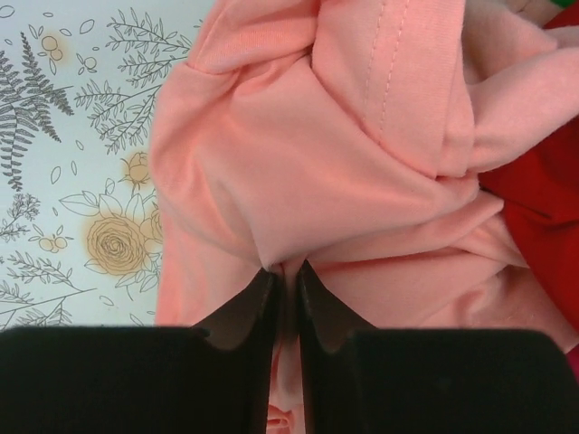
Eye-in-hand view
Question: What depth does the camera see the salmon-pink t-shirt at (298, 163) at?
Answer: about 13 cm

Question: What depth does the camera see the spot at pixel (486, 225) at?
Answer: about 14 cm

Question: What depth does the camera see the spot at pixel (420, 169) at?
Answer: about 12 cm

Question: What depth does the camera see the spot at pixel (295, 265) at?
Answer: about 13 cm

